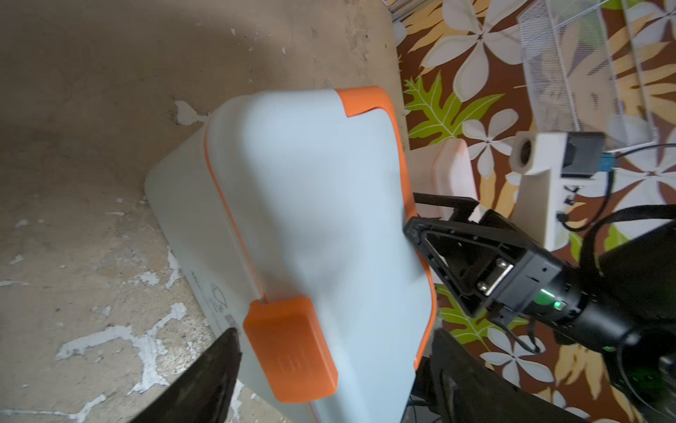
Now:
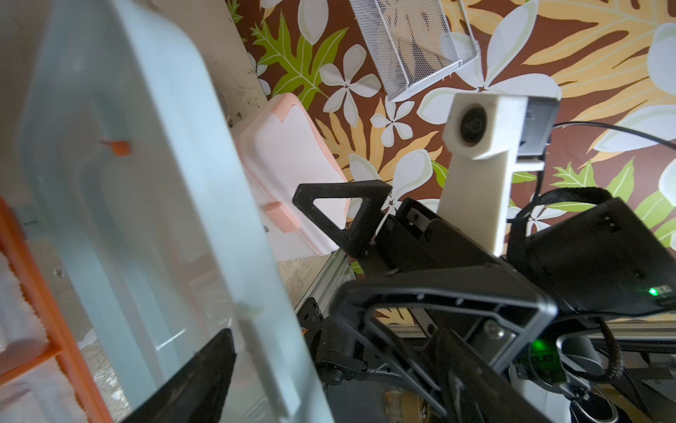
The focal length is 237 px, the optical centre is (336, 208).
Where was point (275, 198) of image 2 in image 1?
hidden
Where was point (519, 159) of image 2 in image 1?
moved
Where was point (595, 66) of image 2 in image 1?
out of view
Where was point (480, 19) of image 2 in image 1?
[665, 108]
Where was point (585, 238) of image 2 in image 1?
moved
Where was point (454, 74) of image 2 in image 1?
[618, 153]
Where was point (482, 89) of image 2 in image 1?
[652, 173]
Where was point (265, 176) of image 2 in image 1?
hidden
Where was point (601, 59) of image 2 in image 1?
out of view
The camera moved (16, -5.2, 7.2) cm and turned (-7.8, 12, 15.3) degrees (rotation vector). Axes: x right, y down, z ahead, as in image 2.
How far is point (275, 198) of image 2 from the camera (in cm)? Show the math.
Same point in image 1: hidden, so can't triangulate
Depth ≈ 31.2 cm
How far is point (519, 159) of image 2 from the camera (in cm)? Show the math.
Same point in image 1: it moved, so can't triangulate
Depth ≈ 13.3 cm
